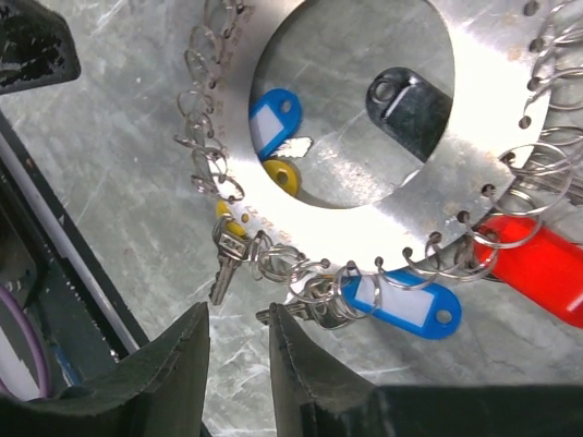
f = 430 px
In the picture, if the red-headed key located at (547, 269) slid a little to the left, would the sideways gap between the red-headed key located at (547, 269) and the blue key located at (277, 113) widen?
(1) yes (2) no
(2) no
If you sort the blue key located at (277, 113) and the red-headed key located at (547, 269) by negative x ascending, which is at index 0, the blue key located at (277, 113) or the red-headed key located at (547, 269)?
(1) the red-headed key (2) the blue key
(1) the red-headed key
